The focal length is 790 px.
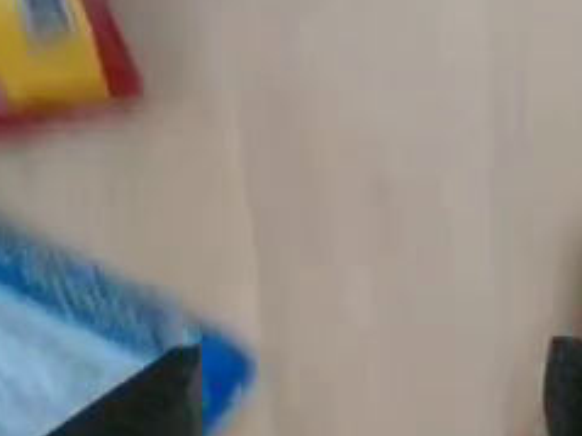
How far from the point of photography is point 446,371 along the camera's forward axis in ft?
1.012

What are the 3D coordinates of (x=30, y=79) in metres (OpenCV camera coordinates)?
(-0.081, -0.043, 0.248)

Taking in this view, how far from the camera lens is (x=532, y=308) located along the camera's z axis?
0.308m

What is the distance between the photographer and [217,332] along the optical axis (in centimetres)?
29.8

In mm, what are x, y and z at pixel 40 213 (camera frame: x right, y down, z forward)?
(-90, -2, 287)

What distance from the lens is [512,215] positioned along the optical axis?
30.1 cm

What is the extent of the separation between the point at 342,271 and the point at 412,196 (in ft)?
0.127

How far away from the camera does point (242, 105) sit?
0.941 ft

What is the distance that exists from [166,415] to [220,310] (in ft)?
0.702

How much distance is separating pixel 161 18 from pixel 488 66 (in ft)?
0.389

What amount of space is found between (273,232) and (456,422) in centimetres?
10.6

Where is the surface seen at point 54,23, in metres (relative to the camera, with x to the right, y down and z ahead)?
(-0.072, -0.059, 0.245)

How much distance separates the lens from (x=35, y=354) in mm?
265

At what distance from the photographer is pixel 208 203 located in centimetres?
29.1

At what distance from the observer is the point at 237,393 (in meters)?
0.297

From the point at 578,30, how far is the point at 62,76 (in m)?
0.184

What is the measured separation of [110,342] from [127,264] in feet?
0.104

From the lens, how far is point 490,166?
298 mm
